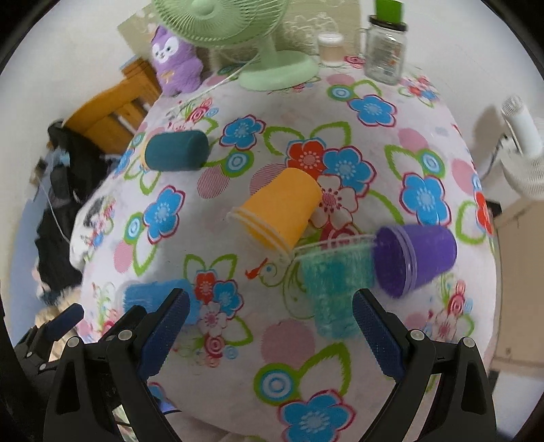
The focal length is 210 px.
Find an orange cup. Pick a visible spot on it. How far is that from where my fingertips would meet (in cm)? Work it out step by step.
Where the fingertips would meet: at (272, 290), depth ≈ 12.9 cm
Orange cup: at (276, 215), depth ≈ 17.6 cm
Ahead = object depth − fingertip depth = 17.6 − 12.9 = 4.7 cm
Right of the fingertips ≈ 0.4 cm
Down from the fingertips ≈ -5.1 cm
Distance = √(ahead² + right² + down²) = √(4.7² + 0.4² + (-5.1)²) = 6.9 cm
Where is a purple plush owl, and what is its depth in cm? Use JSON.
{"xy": [178, 66], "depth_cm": 33.6}
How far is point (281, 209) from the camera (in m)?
0.180
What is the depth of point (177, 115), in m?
0.378
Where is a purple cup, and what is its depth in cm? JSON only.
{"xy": [410, 255], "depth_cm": 12.8}
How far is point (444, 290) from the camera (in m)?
0.170
